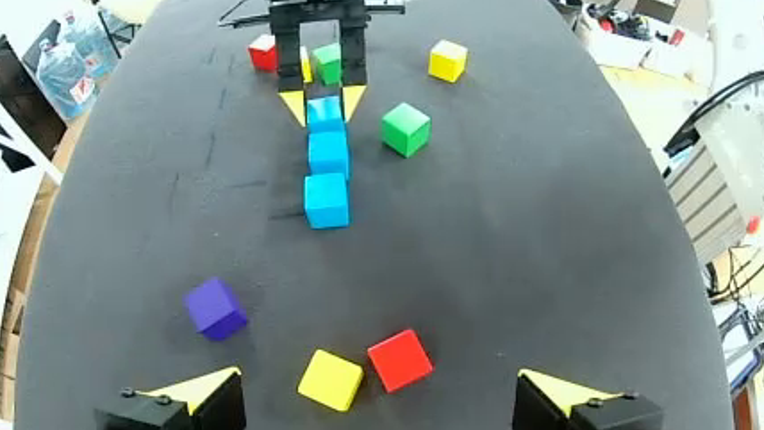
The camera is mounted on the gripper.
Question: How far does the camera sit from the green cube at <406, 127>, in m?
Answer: I'd estimate 0.301 m.

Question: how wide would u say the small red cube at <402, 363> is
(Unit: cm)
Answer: 3.0 cm or so.

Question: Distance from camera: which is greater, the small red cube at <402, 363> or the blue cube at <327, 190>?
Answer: It would be the blue cube.

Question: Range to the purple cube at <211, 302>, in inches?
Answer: I'd say 9.3 in.

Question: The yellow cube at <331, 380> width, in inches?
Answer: Close to 1.3 in.

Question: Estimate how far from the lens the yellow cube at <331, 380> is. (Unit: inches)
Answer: The depth is 8.4 in.

